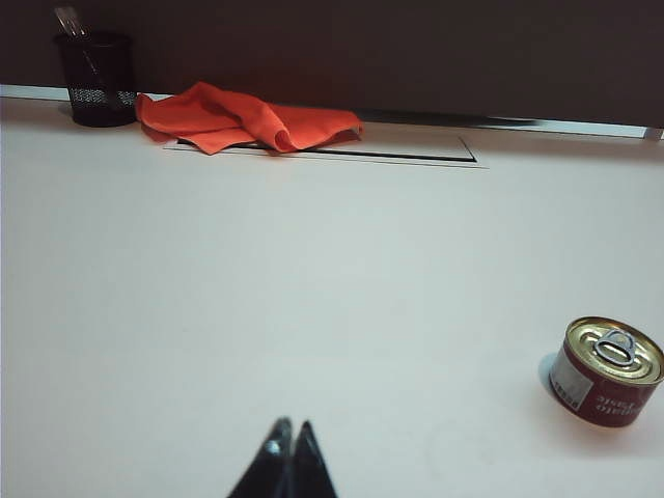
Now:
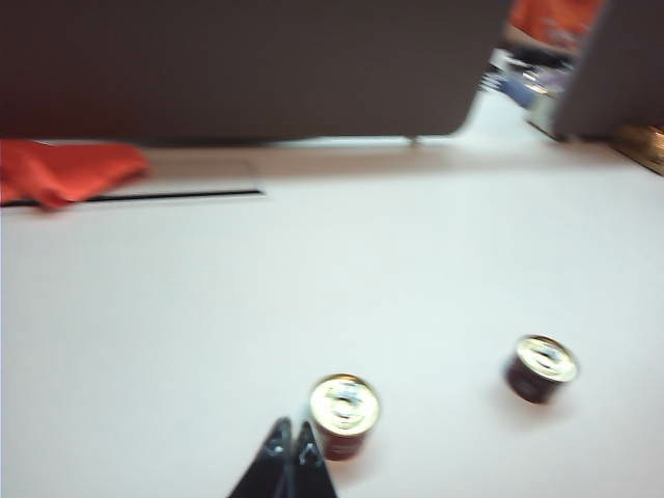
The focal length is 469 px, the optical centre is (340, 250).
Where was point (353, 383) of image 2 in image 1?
[624, 331]
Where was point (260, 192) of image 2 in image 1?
[476, 161]
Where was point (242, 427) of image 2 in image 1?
[466, 361]
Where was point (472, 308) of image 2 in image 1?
out of view
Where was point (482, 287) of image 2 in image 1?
out of view
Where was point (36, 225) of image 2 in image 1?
[266, 163]
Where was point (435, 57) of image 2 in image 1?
out of view
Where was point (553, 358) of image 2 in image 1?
out of view
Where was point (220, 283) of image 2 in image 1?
[436, 228]
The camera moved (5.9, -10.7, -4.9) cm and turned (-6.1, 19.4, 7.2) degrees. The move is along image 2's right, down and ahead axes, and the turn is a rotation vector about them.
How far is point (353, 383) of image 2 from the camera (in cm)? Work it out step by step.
In image 1: (624, 331)
Lens distortion: small
With the camera's turn undone = (624, 331) rotated by (6.1, -19.4, -7.2) degrees = (440, 251)
Disparity in y = 251 - 383 = -132 px
Pixels from centre = 251 - 250 = 1 px
Depth = (focal length * move down - pixels from centre * move ahead) / disparity = (469 * (-10.7) - 1 * (-4.9)) / (-132) = (-5018.3 - (-4.9)) / (-132) = -5013.4 / (-132) = 38.0 cm
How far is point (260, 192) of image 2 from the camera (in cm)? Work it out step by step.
In image 1: (476, 161)
Lens distortion: small
With the camera's turn undone = (476, 161) rotated by (6.1, -19.4, -7.2) degrees = (300, 105)
Disparity in y = 105 - 192 = -87 px
Pixels from centre = 105 - 250 = -145 px
Depth = (focal length * move down - pixels from centre * move ahead) / disparity = (469 * (-10.7) - (-145) * (-4.9)) / (-87) = (-5018.3 - 710.5) / (-87) = -5728.8 / (-87) = 65.8 cm
